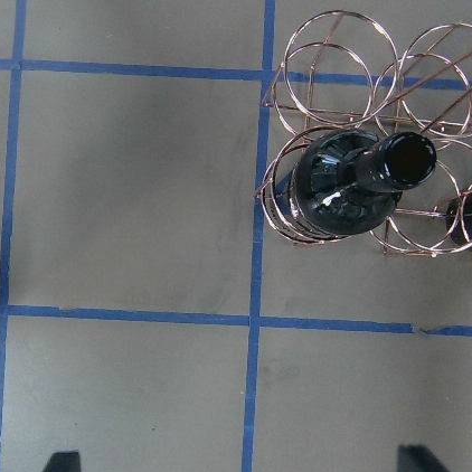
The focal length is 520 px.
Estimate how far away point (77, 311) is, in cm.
50.2
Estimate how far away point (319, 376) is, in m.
0.501
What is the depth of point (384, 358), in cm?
50.1
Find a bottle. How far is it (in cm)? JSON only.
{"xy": [349, 179], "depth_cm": 30.5}
